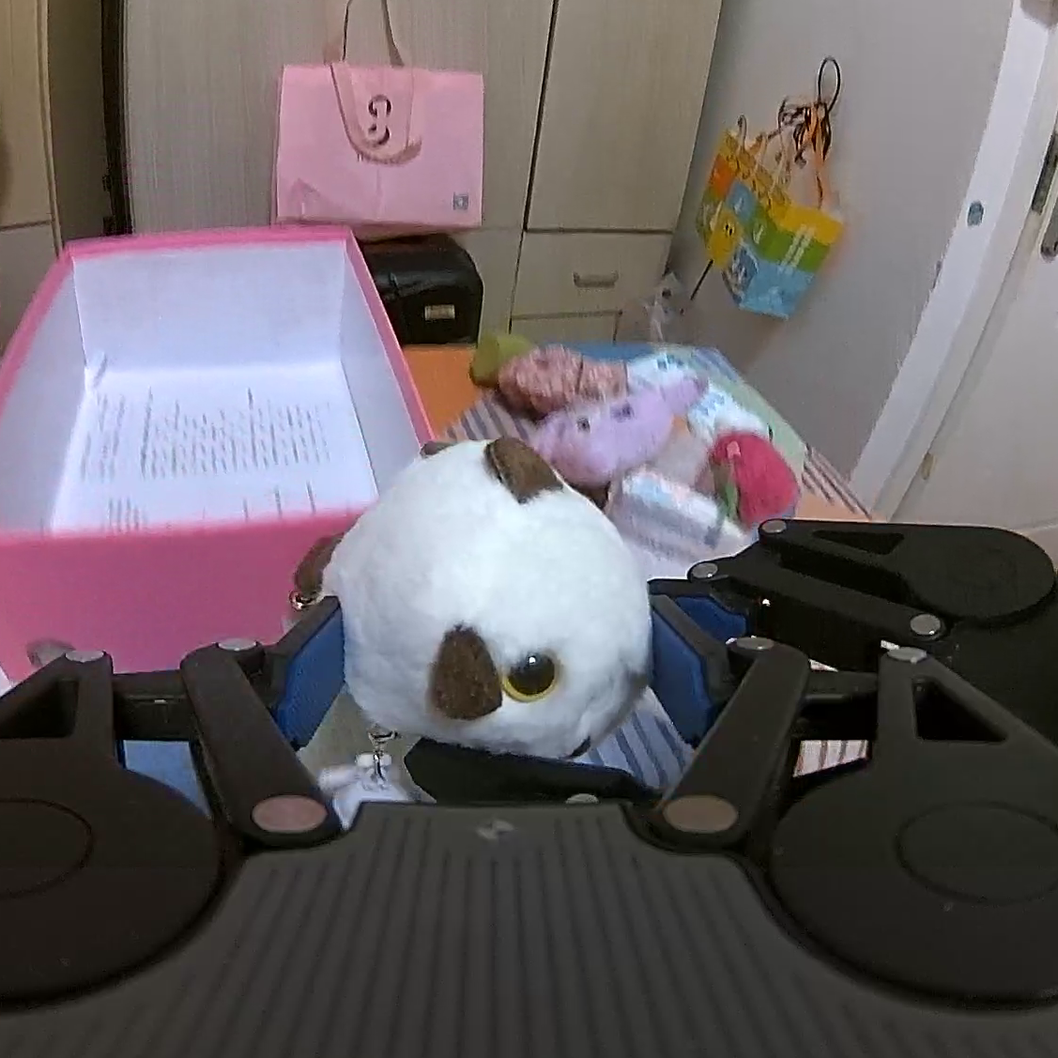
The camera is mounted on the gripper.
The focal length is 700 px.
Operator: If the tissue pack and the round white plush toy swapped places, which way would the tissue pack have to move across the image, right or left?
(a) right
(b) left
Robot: b
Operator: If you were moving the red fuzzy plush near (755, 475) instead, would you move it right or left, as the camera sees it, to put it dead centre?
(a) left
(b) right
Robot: a
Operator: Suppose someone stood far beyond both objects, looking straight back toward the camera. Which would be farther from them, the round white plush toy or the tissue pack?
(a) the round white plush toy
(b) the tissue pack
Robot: a
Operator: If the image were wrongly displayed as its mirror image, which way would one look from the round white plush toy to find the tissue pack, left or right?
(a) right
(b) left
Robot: b
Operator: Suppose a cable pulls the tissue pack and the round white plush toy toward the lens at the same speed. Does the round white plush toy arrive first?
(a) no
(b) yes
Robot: b
